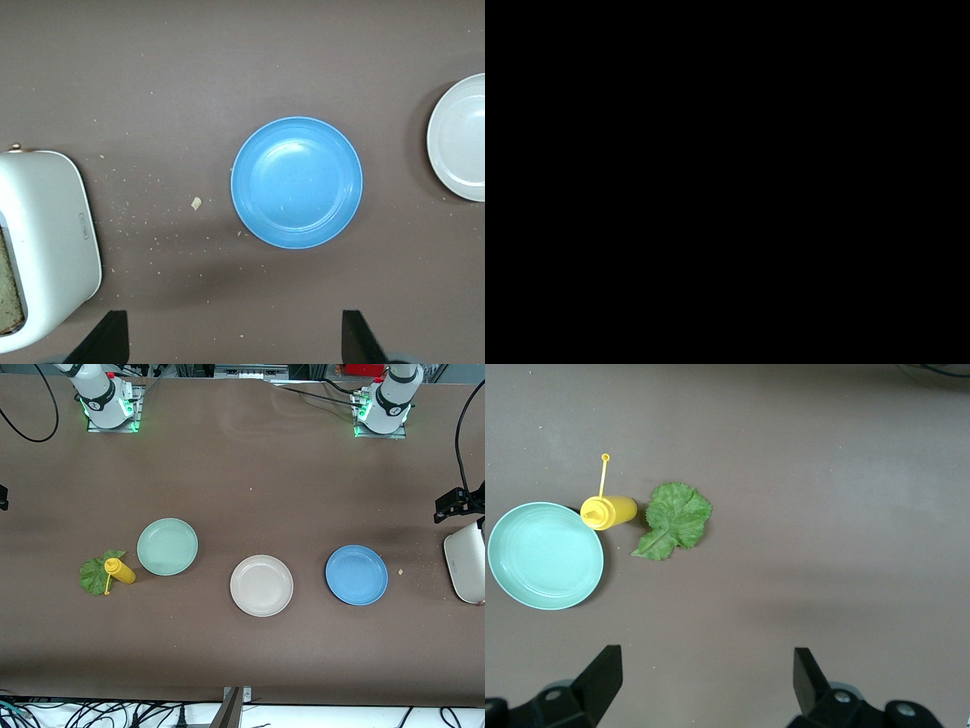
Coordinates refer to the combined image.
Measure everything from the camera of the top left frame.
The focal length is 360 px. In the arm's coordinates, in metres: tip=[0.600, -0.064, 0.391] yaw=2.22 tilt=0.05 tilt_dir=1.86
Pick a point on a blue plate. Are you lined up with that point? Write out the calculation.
Blue plate: pixel (297, 182)
Going straight down, the gripper lands at: (241, 195)
Error right in the image: about 0.085 m
Error up in the image: about 0.020 m
Image right, in the arm's axes = (cos(yaw), sin(yaw)) = (cos(2.22), sin(2.22)) = (-0.605, 0.797)
Image up, in the arm's axes = (-sin(yaw), cos(yaw)) = (-0.797, -0.605)
Move = error right * image right + error up * image up = 0.085 * (-0.605, 0.797) + 0.020 * (-0.797, -0.605) = (-0.067, 0.056) m
Target = tip + move = (0.600, -0.064) + (-0.067, 0.056) = (0.533, -0.008) m
Distance to move = sqrt((-0.067)^2 + 0.056^2) = 0.087 m
Lined up (within 0.02 m)? 0.087 >= 0.02, so no
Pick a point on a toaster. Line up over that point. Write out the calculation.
Toaster: pixel (41, 241)
Going straight down, the gripper lands at: (241, 195)
Error right in the image: about -0.224 m
Error up in the image: about -0.027 m
Image right, in the arm's axes = (cos(yaw), sin(yaw)) = (cos(2.22), sin(2.22)) = (-0.605, 0.797)
Image up, in the arm's axes = (-sin(yaw), cos(yaw)) = (-0.797, -0.605)
Move = error right * image right + error up * image up = -0.224 * (-0.605, 0.797) + (-0.027) * (-0.797, -0.605) = (0.157, -0.162) m
Target = tip + move = (0.600, -0.064) + (0.157, -0.162) = (0.757, -0.226) m
Distance to move = sqrt(0.157^2 + (-0.162)^2) = 0.226 m
Already lined up (within 0.02 m)? 0.226 >= 0.02, so no
